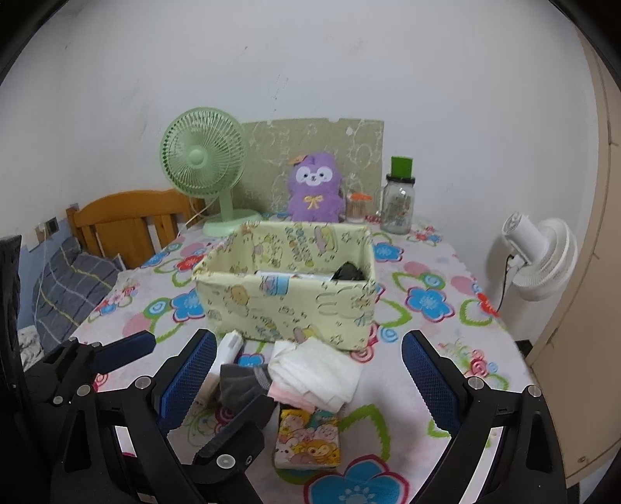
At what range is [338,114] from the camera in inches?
21.99

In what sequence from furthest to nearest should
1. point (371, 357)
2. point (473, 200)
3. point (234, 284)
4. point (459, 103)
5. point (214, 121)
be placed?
point (473, 200)
point (459, 103)
point (214, 121)
point (371, 357)
point (234, 284)

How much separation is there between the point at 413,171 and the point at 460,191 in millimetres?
170

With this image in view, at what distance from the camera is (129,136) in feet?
2.011

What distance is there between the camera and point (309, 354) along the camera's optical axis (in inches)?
7.58

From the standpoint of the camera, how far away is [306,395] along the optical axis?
0.533 feet

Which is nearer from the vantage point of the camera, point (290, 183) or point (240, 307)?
point (240, 307)

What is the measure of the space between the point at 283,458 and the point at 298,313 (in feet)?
0.463

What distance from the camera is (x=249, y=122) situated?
23.26 inches

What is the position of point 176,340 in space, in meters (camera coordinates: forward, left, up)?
(0.278, 0.179, -0.102)

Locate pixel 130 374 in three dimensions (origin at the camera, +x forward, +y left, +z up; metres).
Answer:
(0.219, 0.227, -0.139)

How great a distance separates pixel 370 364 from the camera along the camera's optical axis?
24.7cm

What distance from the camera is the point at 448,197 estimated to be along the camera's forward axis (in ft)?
2.047

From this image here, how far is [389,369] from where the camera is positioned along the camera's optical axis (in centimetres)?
23.7

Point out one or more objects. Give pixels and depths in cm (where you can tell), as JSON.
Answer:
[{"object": "grey sock", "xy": [240, 382], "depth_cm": 19.3}, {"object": "white fan", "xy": [538, 263]}, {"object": "yellow cartoon-print fabric box", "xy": [287, 303], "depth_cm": 23.5}, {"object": "folded white cloth", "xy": [321, 372], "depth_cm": 17.7}, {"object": "cartoon tissue pack", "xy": [307, 442], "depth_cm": 15.3}, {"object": "purple plush", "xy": [314, 186], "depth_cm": 56.0}]

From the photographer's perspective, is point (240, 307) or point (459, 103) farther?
point (459, 103)

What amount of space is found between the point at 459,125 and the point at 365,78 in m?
0.305

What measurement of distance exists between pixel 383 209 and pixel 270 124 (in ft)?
1.299
